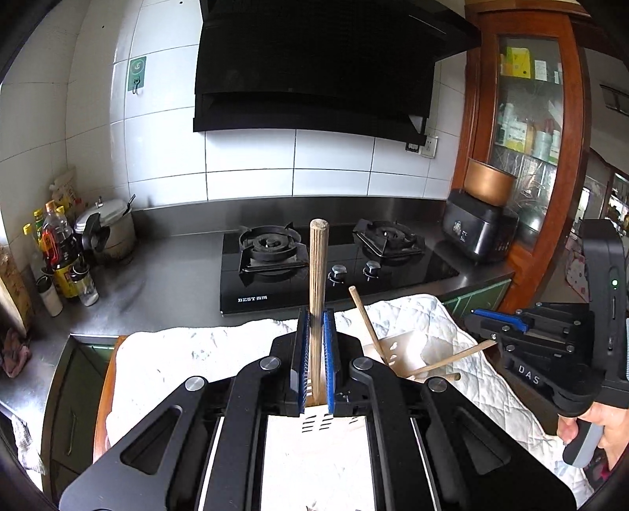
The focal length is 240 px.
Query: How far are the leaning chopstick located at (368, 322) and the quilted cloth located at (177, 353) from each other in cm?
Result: 35.6
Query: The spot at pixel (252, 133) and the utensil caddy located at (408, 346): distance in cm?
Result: 81.1
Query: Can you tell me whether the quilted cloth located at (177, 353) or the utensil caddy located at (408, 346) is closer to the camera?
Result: utensil caddy
